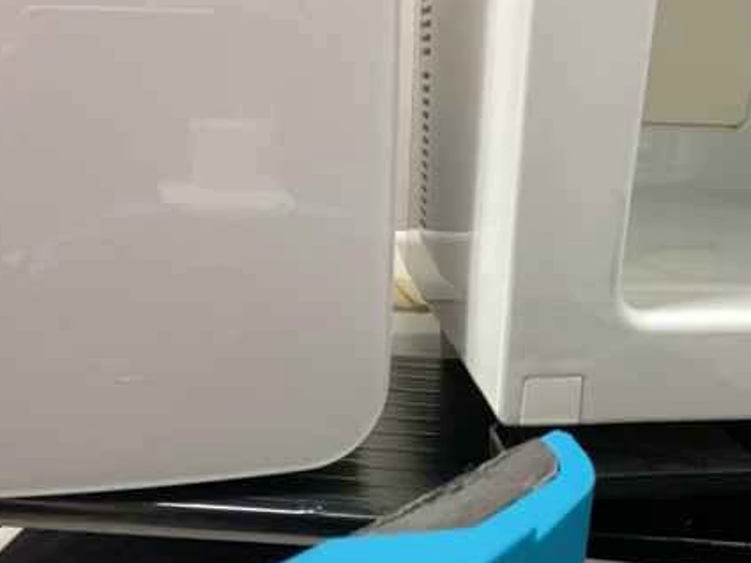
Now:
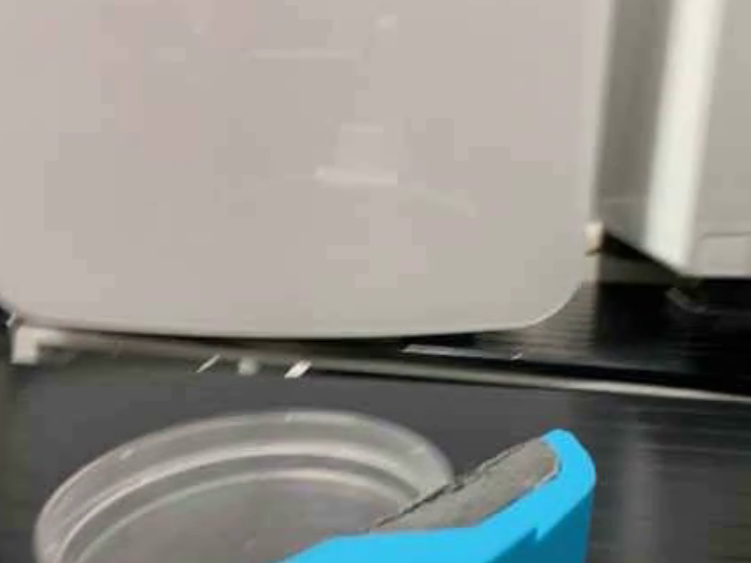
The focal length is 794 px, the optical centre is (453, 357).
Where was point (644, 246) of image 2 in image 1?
[466, 363]
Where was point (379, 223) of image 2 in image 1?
[99, 353]
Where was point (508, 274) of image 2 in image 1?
[285, 409]
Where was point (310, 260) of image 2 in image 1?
[6, 402]
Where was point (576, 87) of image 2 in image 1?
[355, 182]
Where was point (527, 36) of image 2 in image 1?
[281, 117]
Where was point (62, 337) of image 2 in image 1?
out of view
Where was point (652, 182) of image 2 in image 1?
[465, 292]
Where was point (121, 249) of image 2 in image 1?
out of view
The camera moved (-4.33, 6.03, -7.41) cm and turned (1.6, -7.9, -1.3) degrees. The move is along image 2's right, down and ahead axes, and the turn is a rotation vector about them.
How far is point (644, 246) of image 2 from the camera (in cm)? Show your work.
In image 1: (466, 363)
Lens distortion: small
Without the rotation = (466, 363) rotated by (-1.6, 7.9, 1.3) degrees = (576, 387)
Parallax in y = 387 - 246 = 141 px
Pixels from centre = 387 - 357 = 30 px
Depth = (focal length * move down - pixels from centre * move ahead) / parallax = (794 * 6.03 - 30 * (-7.41)) / 141 = (4787.82 - (-222.3)) / 141 = 5010.12 / 141 = 35.5 cm
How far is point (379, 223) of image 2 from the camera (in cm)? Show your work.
In image 1: (99, 353)
Lens distortion: small
Without the rotation = (99, 353) rotated by (-1.6, 7.9, 1.3) degrees = (223, 368)
Parallax in x = 223 - 379 = -156 px
Pixels from centre = 223 - 453 = -230 px
Depth = (focal length * move right - pixels from centre * move ahead) / parallax = (794 * (-4.33) - (-230) * (-7.41)) / (-156) = (-3438.02 - 1704.3) / (-156) = -5142.32 / (-156) = 33.0 cm
